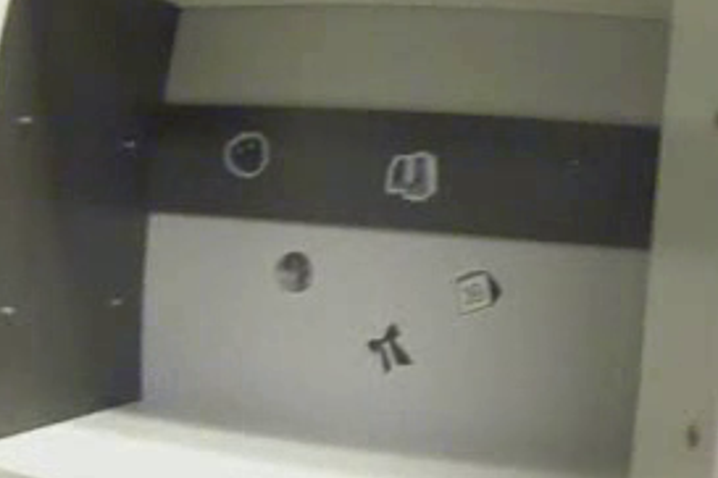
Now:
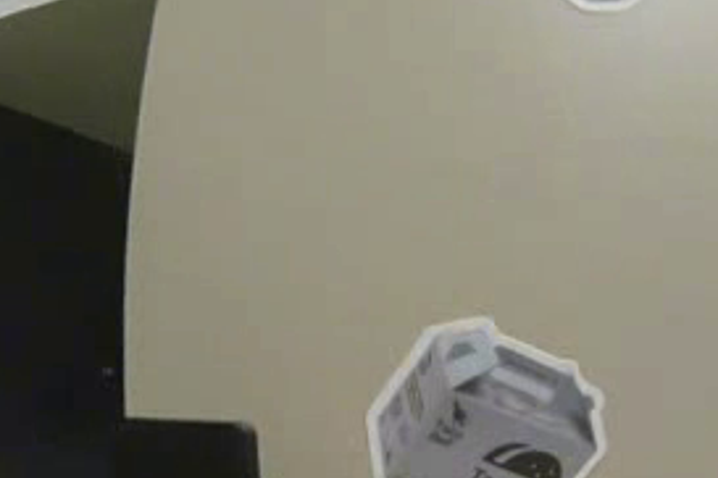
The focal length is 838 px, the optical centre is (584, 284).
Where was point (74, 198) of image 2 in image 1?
[138, 26]
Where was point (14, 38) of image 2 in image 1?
out of view
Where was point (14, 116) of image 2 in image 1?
out of view
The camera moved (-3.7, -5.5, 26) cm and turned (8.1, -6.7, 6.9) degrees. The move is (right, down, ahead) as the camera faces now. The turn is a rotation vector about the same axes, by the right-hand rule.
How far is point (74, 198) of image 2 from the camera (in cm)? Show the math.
In image 1: (138, 26)
Lens distortion: too large to triangulate
Depth by eye ≈ 43.3 cm
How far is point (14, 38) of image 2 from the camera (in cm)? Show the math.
In image 1: out of view, so can't triangulate
Depth by eye ≈ 29.7 cm
